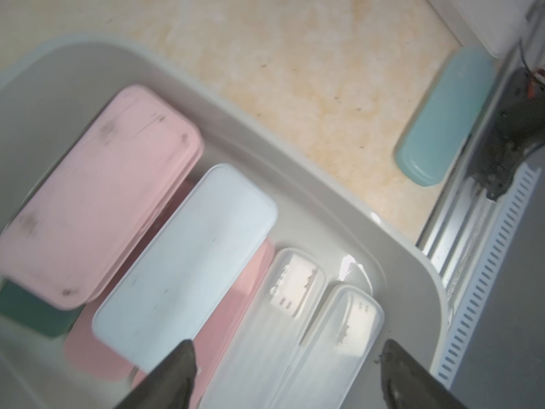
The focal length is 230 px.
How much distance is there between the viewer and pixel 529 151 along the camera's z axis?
34.0cm

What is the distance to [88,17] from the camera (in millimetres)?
295

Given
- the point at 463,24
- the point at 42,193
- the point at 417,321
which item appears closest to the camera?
the point at 42,193

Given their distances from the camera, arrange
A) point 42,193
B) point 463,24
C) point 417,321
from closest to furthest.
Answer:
point 42,193
point 417,321
point 463,24

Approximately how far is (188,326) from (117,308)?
0.070m

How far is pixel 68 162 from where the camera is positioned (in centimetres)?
22.8

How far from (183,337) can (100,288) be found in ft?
0.306

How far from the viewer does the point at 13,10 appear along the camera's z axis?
0.935 feet

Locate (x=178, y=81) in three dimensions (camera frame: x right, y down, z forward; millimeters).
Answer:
(-86, -105, 220)

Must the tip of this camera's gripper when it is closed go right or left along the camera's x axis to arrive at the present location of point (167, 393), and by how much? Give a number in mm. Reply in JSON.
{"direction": "left", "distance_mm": 36}

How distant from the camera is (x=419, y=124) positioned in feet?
1.079

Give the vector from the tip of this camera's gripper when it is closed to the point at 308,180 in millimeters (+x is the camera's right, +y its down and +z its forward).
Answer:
(34, -78, 148)

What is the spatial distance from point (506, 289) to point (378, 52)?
15.37 inches

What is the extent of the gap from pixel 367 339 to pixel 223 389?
0.183 metres

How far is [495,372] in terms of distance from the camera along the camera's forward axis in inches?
12.45

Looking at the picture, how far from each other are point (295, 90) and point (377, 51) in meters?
0.142

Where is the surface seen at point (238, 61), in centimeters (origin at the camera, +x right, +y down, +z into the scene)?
(-4.4, -17.7, 31.4)

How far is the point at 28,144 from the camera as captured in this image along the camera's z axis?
232 millimetres

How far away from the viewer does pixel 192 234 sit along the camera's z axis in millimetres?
241

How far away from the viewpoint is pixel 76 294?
21.8cm

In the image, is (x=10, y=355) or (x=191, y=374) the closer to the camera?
(x=191, y=374)

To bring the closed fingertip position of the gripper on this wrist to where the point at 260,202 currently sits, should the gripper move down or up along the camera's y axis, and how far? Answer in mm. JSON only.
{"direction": "up", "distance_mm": 56}

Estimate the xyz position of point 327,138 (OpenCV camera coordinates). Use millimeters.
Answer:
(77, -85, 319)

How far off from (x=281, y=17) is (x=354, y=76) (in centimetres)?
12.7

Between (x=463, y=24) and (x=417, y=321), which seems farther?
(x=463, y=24)

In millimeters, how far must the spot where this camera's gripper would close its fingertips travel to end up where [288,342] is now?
214

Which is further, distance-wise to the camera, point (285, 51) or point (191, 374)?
point (285, 51)
